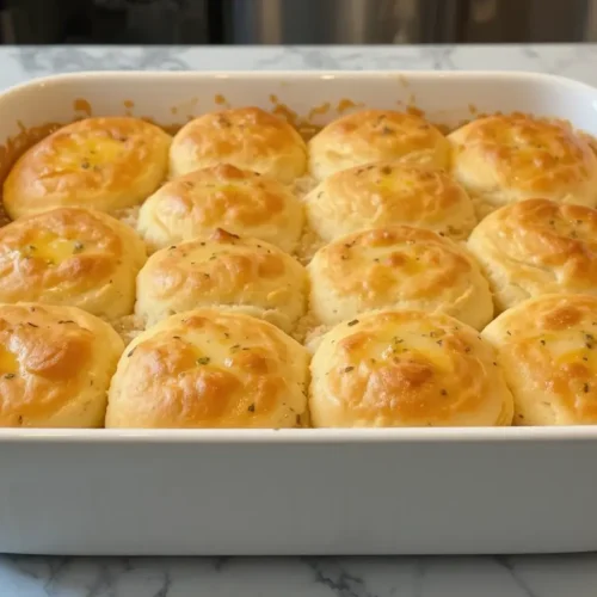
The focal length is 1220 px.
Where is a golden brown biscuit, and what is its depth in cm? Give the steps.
Location: (407, 375)
Opposite edges: (312, 370), (503, 380)
Apparent span = √((503 − 312)² + (380 − 370)²) = 191 px
Real span ≈ 6.8 cm
Depth = focal length × real span / apparent span = 1220 × 6.8 / 191 = 43.4 cm
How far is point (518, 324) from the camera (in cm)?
46.4
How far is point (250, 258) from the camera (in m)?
0.493
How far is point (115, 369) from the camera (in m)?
0.458
